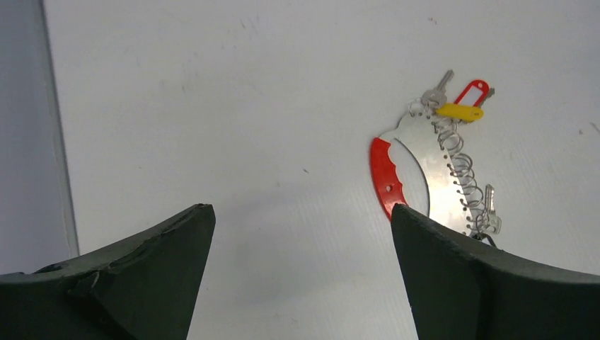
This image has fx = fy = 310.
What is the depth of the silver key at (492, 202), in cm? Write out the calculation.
True size ~ 5.0 cm
Edge pixels: (492, 186), (493, 233)
Size in pixels = sqrt((493 - 492)**2 + (233 - 186)**2) = 47 px
Depth = focal length * true size / size in pixels = 310 * 5.0 / 47 = 33.0 cm
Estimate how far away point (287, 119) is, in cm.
37.5
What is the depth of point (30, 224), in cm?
39.4
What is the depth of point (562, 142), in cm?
32.6
